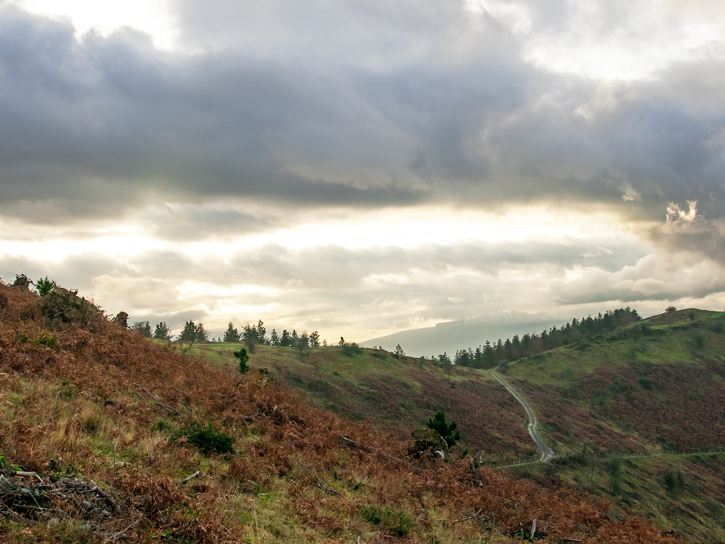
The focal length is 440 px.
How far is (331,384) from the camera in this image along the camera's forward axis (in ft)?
236

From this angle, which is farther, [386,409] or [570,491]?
[386,409]

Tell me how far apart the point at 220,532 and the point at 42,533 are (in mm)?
2277

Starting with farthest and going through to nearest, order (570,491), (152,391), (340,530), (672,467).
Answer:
(672,467), (570,491), (152,391), (340,530)

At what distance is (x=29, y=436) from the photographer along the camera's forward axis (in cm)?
667

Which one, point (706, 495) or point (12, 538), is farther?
point (706, 495)

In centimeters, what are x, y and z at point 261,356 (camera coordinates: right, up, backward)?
(-1770, -1475, -7718)

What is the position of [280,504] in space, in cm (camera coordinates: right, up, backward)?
(-162, -462, -878)

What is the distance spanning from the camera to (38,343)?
13509mm

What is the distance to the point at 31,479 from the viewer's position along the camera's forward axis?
18.5ft

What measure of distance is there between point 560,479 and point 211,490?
62302 millimetres

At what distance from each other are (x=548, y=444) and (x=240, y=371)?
71950 mm

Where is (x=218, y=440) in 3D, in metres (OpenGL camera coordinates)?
(-3.50, -4.08, -10.69)

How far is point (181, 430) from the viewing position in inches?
413

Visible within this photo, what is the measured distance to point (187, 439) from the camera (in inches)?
393

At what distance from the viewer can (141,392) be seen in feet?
42.9

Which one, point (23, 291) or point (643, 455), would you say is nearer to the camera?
point (23, 291)

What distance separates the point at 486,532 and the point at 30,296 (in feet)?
66.5

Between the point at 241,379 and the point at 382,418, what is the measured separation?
51287mm

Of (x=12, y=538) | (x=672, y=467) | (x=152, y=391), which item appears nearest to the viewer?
(x=12, y=538)

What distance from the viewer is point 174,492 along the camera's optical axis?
6747mm

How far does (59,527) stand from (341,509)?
5778mm

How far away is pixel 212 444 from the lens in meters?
10.6
